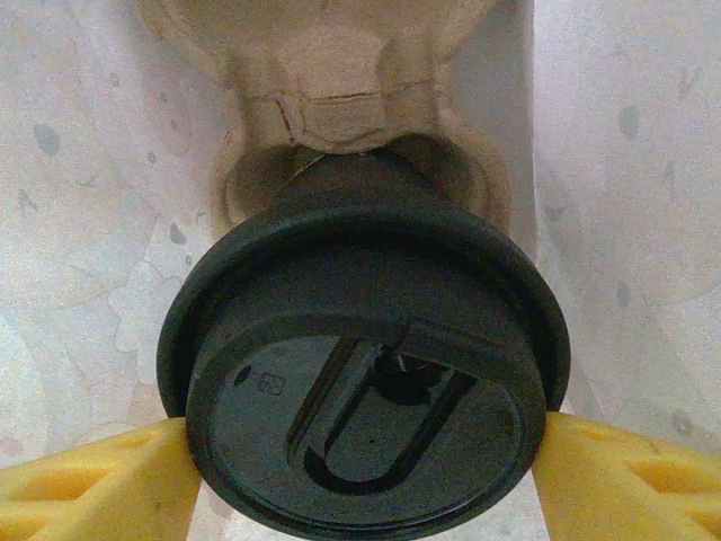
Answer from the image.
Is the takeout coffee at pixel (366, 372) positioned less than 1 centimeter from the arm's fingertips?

nope

